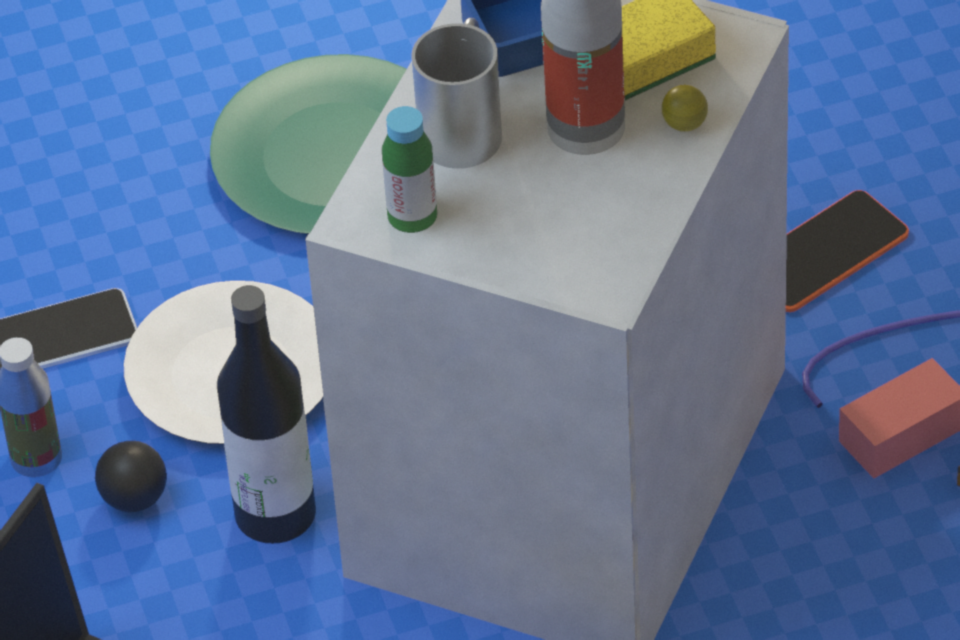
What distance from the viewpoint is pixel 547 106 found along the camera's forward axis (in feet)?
12.193

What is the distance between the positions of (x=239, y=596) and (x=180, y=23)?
74.6cm

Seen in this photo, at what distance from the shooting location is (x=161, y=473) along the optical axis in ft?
13.311

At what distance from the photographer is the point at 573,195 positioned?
3.698 meters

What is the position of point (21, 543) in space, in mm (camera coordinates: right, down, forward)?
(-399, 195, 3828)

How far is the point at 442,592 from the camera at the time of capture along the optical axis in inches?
156.69

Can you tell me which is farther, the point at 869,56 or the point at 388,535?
the point at 869,56

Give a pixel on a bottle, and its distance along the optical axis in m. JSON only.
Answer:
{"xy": [408, 172], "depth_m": 3.622}

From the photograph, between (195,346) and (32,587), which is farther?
(195,346)

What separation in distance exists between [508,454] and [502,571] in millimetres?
171

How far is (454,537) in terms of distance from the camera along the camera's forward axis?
390.9cm

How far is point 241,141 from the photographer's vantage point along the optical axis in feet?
14.359

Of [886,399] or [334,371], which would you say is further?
[886,399]

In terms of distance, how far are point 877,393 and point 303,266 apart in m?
0.589

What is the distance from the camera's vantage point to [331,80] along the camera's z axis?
4.426 meters

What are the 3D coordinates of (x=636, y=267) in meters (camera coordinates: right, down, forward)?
(0.130, -0.043, 3.641)

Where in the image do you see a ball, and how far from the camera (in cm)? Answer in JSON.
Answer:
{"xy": [130, 476], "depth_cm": 403.9}

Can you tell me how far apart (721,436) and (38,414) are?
63.0cm

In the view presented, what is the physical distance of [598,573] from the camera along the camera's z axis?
3861 mm
